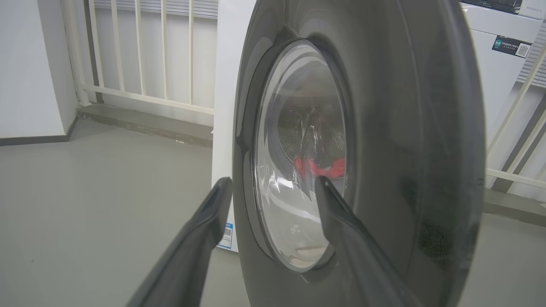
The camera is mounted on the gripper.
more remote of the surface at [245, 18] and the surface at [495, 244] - the surface at [495, 244]
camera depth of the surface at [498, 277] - 72 cm
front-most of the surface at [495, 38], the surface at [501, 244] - the surface at [495, 38]
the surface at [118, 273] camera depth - 56 cm
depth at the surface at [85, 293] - 50 cm
